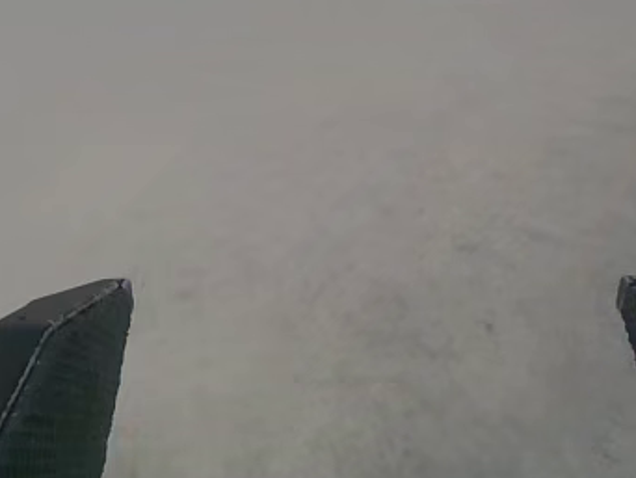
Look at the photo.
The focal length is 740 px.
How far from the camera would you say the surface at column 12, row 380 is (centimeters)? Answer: ~6.9 cm
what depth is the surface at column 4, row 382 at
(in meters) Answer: ~0.069 m
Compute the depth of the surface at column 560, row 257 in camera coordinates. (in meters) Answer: ~0.213 m
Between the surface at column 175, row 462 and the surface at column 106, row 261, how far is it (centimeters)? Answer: ~8.3 cm
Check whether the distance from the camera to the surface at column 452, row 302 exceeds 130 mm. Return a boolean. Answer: true
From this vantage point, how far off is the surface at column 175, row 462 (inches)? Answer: ~6.4 in
